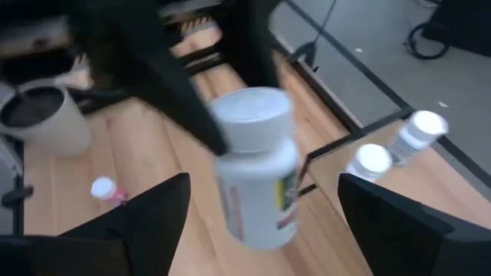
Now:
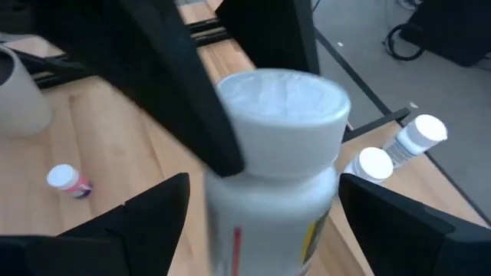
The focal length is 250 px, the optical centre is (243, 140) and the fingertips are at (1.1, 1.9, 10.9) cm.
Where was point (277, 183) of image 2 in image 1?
[255, 156]
